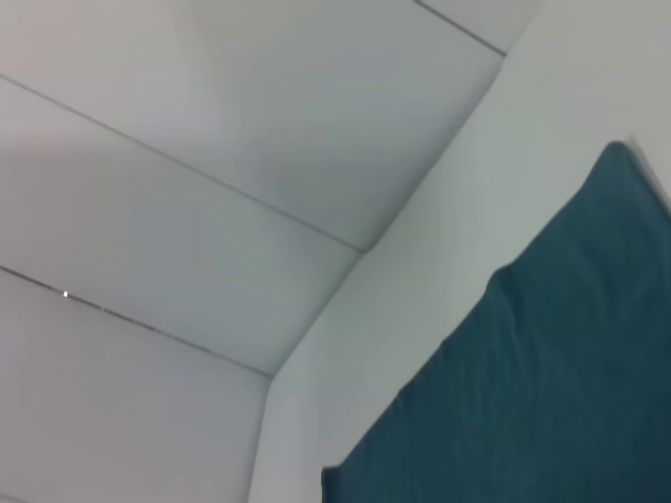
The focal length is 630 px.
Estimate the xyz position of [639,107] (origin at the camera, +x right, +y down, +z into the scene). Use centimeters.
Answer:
(25.1, -12.3, 54.1)

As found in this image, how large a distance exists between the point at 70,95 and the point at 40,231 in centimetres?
27.9

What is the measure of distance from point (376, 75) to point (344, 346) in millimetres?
403

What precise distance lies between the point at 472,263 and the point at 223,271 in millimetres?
551

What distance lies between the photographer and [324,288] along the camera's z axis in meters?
1.132

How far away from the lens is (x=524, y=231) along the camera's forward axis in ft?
2.064

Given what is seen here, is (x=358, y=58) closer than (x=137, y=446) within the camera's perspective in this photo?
Yes

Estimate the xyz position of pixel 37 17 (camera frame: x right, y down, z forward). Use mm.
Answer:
(-408, -318, 860)

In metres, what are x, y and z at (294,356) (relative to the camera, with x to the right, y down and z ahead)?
(-0.091, 0.198, 1.219)

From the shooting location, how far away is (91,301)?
3.905ft

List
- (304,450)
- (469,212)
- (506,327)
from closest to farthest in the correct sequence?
1. (506,327)
2. (469,212)
3. (304,450)

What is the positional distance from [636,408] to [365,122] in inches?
24.07

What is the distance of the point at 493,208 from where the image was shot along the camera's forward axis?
0.710m

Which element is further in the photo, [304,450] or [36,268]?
[36,268]

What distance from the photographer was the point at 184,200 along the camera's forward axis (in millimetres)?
1034

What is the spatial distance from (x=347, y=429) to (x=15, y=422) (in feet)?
1.777

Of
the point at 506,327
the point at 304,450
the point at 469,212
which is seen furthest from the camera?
the point at 304,450

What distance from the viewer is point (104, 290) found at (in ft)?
3.843

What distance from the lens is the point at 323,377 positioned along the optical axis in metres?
1.004

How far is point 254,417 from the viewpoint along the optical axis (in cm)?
122.1

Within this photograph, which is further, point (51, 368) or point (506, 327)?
point (51, 368)

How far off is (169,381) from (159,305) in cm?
14.3

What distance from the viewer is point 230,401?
47.93 inches
